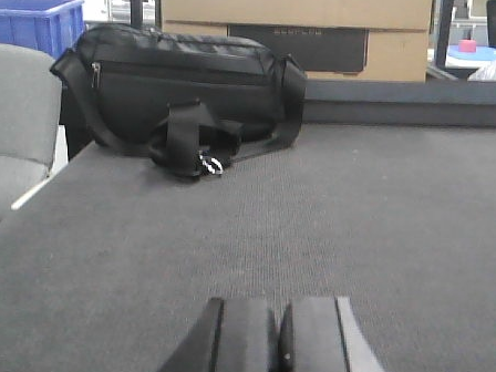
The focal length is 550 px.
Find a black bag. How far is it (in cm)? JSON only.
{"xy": [175, 93], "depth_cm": 76.2}
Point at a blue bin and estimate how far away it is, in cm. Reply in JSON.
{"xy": [11, 21], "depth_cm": 136.0}
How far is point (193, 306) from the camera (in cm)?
40.3
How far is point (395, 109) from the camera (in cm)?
92.2
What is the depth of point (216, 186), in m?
0.634
